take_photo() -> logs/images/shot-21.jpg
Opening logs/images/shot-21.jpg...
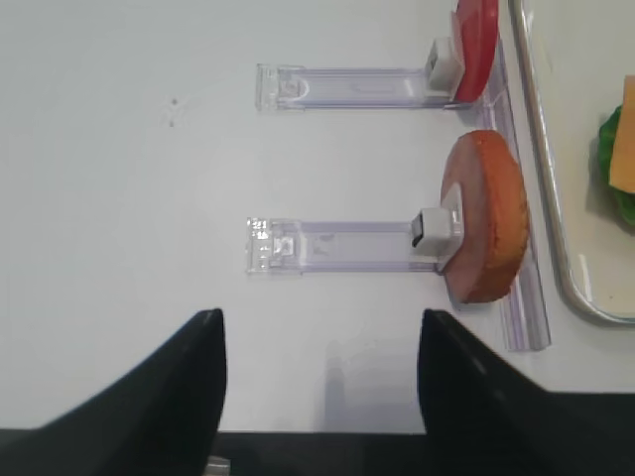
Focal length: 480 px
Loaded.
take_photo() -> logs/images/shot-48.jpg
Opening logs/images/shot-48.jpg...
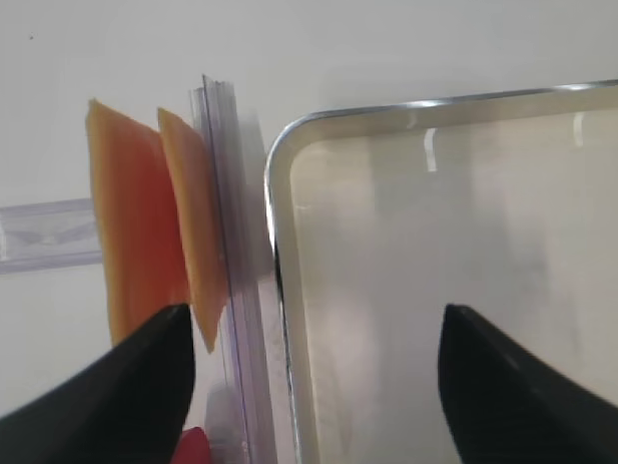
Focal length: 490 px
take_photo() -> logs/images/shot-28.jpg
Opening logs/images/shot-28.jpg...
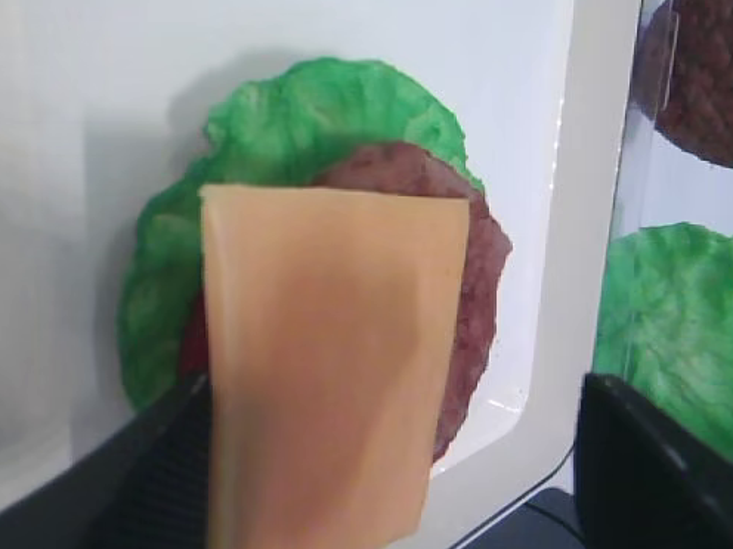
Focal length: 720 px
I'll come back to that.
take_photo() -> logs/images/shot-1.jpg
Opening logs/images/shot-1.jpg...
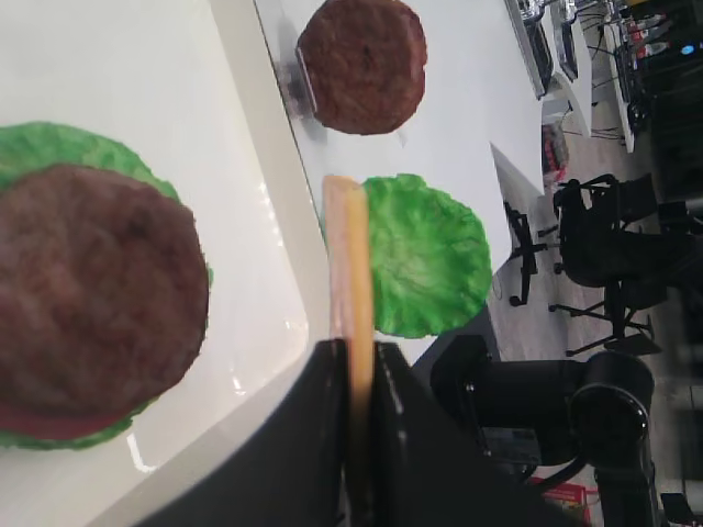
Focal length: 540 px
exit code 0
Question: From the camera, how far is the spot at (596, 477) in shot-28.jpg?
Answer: 11.0 centimeters

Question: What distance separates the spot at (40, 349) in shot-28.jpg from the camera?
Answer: 16.0 centimeters

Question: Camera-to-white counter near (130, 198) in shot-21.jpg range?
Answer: 33.6 centimeters

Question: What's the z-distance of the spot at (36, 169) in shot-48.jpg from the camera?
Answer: 26.1 centimeters

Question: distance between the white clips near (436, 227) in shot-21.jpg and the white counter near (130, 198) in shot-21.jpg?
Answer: 20.6 centimeters

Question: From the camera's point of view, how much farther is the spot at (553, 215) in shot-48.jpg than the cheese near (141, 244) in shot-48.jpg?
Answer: 7.0 centimeters

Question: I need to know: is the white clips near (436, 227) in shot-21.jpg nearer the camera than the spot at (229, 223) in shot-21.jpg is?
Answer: yes

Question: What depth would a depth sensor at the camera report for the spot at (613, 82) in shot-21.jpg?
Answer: 36.2 centimeters

